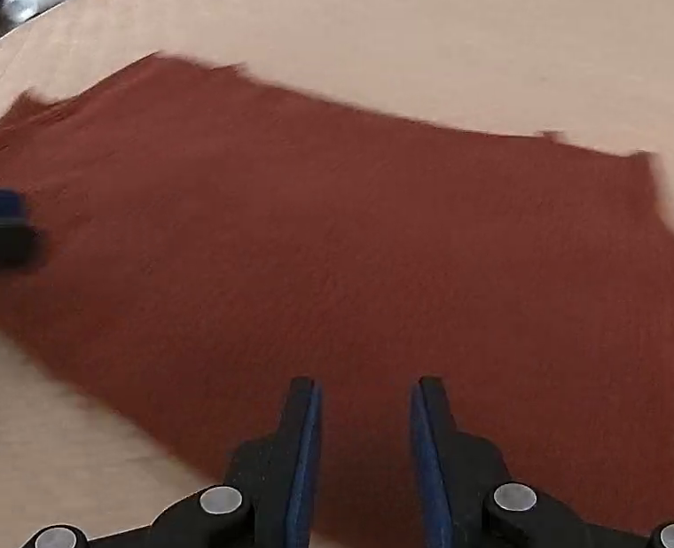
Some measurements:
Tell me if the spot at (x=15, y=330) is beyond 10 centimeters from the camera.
Yes
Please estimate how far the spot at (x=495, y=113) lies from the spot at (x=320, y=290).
16.2 centimeters
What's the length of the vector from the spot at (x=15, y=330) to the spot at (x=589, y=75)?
35.3 centimeters
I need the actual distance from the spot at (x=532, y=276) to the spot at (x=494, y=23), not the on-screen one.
28.3 centimeters
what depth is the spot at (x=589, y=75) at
31.6 centimeters
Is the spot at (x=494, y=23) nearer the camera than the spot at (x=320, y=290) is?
No
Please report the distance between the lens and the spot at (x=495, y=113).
28.1 centimeters
